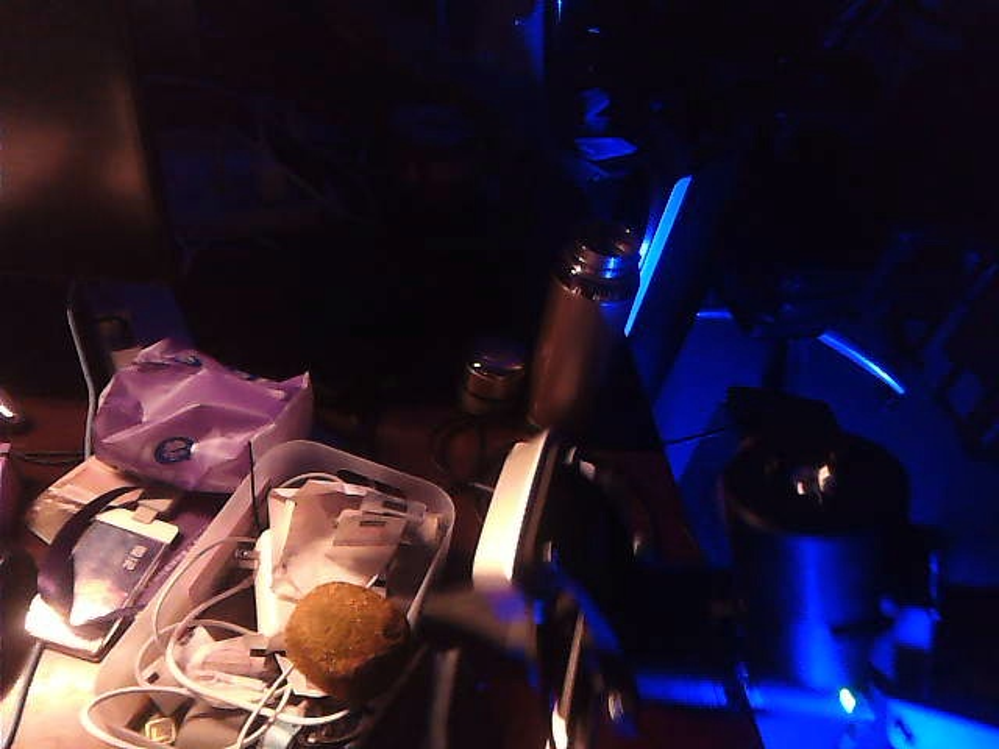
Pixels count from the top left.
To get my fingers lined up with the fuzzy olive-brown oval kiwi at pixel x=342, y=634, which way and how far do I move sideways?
8.8 centimetres to the left
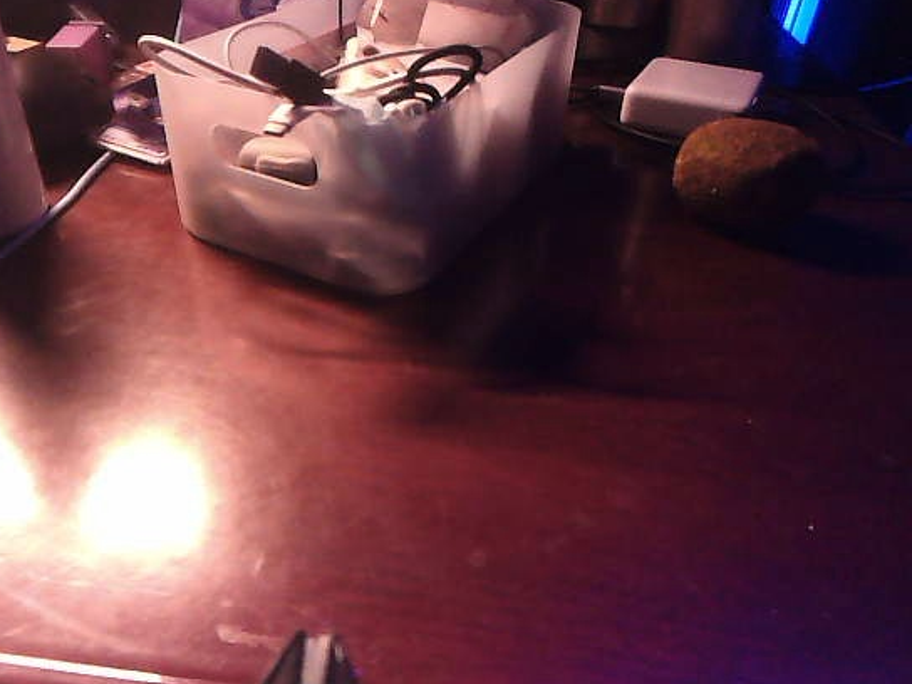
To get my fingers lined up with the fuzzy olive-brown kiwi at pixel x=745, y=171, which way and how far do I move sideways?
18.1 centimetres to the right
